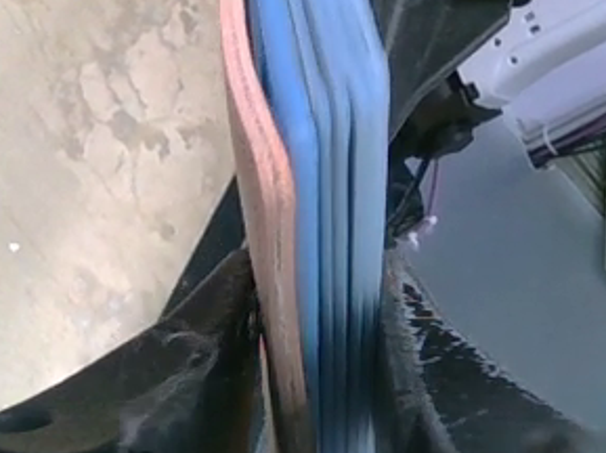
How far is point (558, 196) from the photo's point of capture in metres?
1.01

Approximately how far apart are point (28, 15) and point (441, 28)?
1.313ft

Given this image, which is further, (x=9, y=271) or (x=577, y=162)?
(x=577, y=162)

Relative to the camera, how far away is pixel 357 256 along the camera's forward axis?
0.12 metres

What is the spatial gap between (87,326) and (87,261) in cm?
3.9

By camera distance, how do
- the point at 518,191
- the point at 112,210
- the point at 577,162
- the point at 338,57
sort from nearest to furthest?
the point at 338,57 → the point at 112,210 → the point at 518,191 → the point at 577,162

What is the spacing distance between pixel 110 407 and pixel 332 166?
4.4cm

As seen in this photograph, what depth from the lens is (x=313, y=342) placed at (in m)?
0.12

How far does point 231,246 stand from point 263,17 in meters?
0.48

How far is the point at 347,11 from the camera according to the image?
0.11m

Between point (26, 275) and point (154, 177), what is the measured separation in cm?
12.1

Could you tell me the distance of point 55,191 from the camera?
501 mm

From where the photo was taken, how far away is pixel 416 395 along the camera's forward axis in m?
0.09

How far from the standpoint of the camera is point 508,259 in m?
0.86

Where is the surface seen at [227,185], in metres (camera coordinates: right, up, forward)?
(-0.055, 0.031, 0.608)

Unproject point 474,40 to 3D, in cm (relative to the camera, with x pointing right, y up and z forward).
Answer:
(4.5, 4.8, 20.6)

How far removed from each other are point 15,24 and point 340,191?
1.532 feet

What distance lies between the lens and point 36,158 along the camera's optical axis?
500 millimetres

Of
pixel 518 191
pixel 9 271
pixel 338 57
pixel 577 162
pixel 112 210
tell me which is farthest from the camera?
pixel 577 162

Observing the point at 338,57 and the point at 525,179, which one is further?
the point at 525,179

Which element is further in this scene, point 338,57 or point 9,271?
point 9,271

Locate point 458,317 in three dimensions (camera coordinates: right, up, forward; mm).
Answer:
(142, -82, 750)

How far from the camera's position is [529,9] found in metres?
0.56
